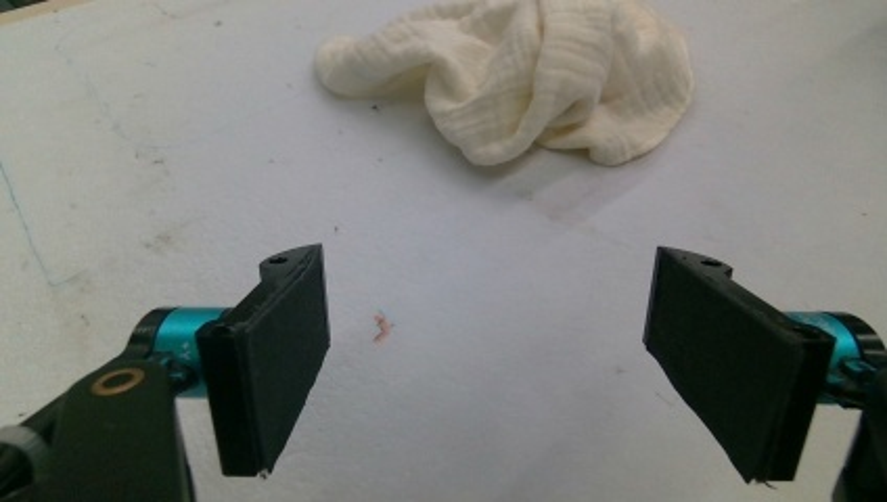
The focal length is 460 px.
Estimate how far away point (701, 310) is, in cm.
8.4
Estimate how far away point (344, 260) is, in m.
0.191
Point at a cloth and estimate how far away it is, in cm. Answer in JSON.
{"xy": [524, 80], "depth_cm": 21.4}
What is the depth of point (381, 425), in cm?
15.0
